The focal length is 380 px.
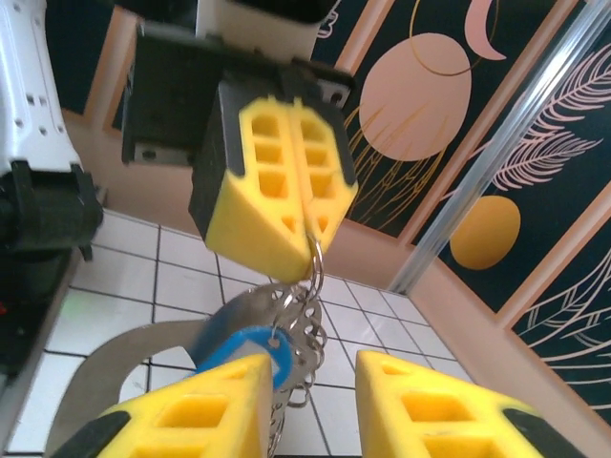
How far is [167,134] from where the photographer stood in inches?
6.20

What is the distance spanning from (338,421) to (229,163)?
17.22 inches

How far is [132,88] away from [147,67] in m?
0.010

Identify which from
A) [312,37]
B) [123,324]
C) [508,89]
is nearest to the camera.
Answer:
[312,37]

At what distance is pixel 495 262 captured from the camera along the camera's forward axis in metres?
0.803

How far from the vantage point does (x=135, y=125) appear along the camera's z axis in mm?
150

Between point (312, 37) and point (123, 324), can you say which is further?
point (123, 324)

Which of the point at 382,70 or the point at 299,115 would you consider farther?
the point at 382,70

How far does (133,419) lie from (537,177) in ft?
2.917

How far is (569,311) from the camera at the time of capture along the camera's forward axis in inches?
25.81

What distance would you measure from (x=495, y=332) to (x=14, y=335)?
0.783 m

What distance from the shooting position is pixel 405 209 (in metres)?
0.889

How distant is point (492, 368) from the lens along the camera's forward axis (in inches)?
29.21

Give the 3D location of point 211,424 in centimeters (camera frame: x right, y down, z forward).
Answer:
(-1.8, 3.7, 7.2)

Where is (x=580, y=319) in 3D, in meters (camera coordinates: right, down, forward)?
(0.471, 0.147, 0.638)

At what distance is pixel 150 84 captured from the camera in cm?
13.9

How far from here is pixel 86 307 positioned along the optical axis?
1.399 feet

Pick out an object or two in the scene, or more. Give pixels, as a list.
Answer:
- blue-headed key (238,346)
- pale chain (317,269)
